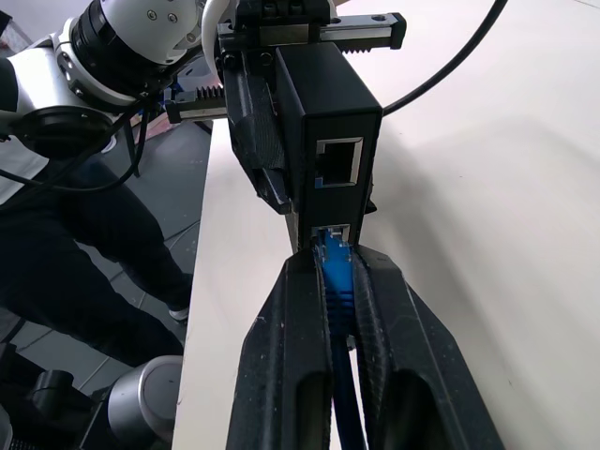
[request] Estimate the camera's range to the small black box at [328, 104].
[reply] ~3.3 inches.
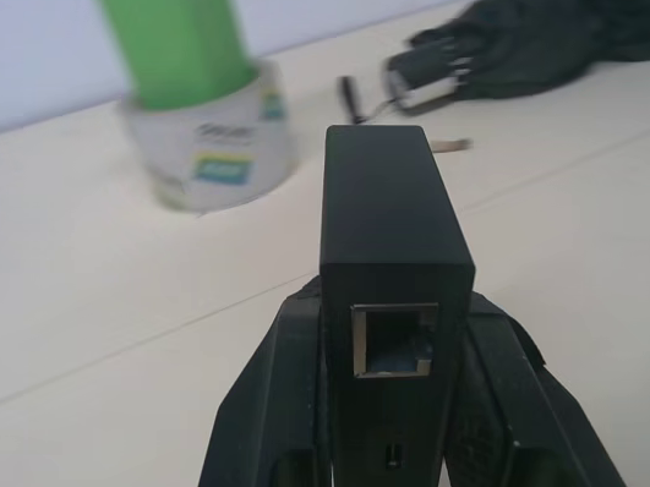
[request] Estimate the camera's range to the small black box at [394, 326].
[reply] ~2.6 inches.
